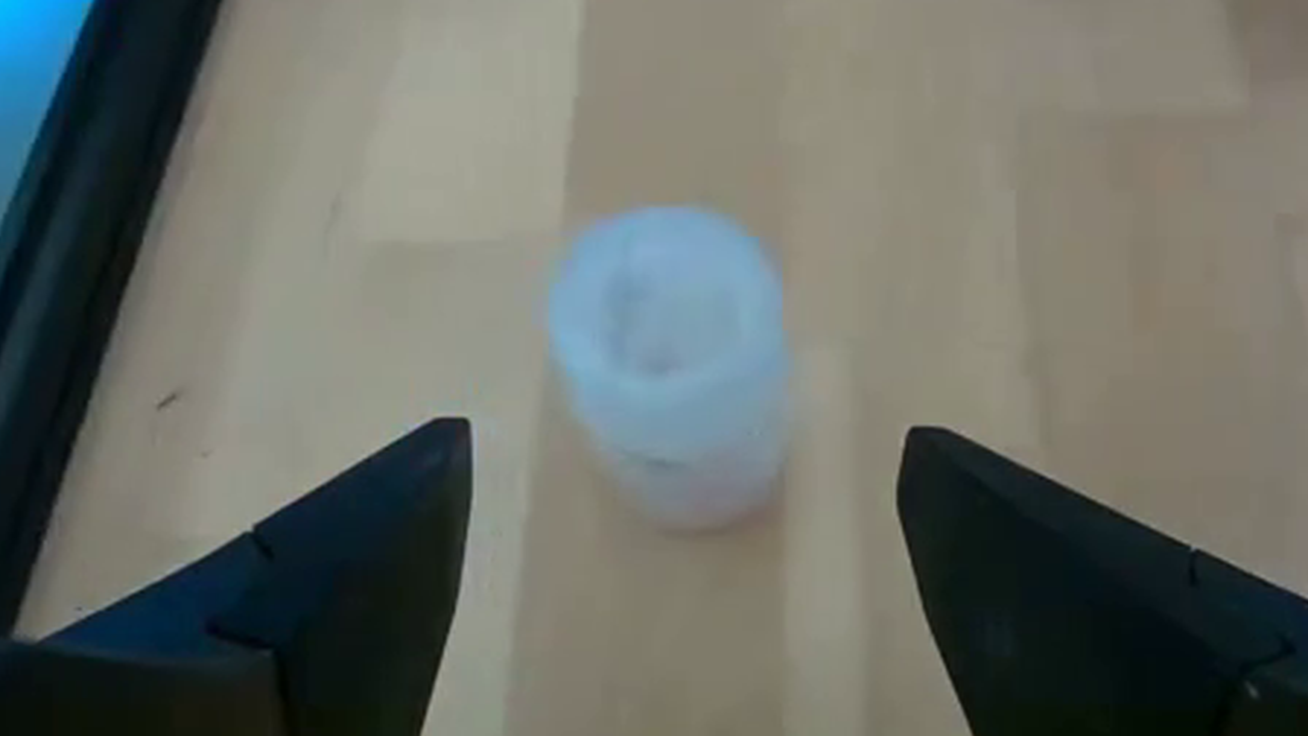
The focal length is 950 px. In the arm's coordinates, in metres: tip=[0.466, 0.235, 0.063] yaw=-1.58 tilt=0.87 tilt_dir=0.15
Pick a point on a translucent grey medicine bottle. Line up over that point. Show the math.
Translucent grey medicine bottle: pixel (667, 363)
Where the gripper would land: (730, 591)
Gap right in the picture: about -0.003 m
Gap up in the picture: about 0.016 m
Picture right, in the arm's axes = (cos(yaw), sin(yaw)) = (cos(-1.58), sin(-1.58)) = (-0.009, -1.000)
Picture up, in the arm's axes = (-sin(yaw), cos(yaw)) = (1.000, -0.009)
Move = gap right * picture right + gap up * picture up = -0.003 * (-0.009, -1.000) + 0.016 * (1.000, -0.009) = (0.016, 0.003) m
Target = tip + move = (0.466, 0.235) + (0.016, 0.003) = (0.482, 0.238) m
Length of the move = sqrt(0.016^2 + 0.003^2) = 0.016 m
Lined up already (within 0.02 m)? 0.016 < 0.02, so yes
